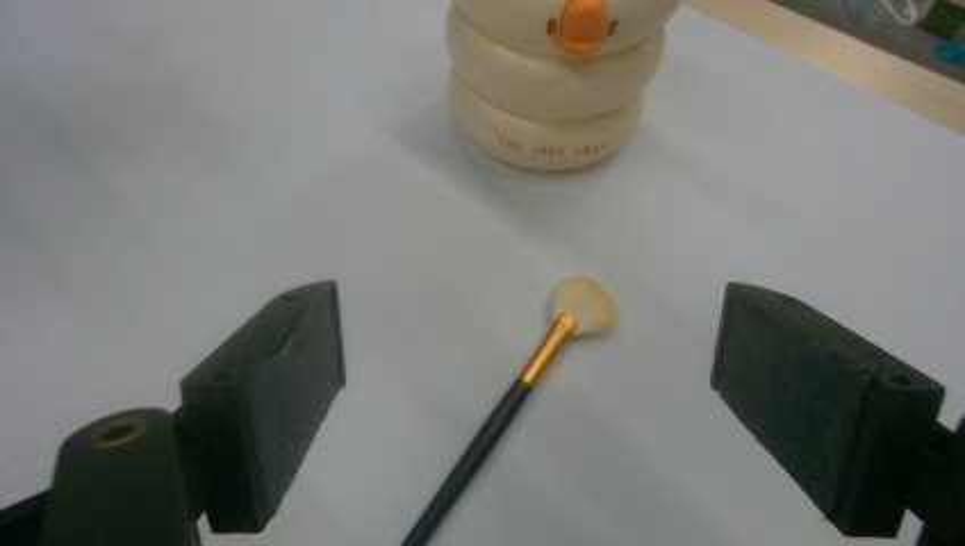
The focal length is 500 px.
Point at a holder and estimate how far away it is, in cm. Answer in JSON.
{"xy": [558, 87], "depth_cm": 20.8}
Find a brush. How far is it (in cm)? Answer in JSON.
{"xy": [529, 369], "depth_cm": 19.1}
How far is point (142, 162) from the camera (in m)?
0.252
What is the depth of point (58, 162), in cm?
24.9
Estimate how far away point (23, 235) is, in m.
0.225
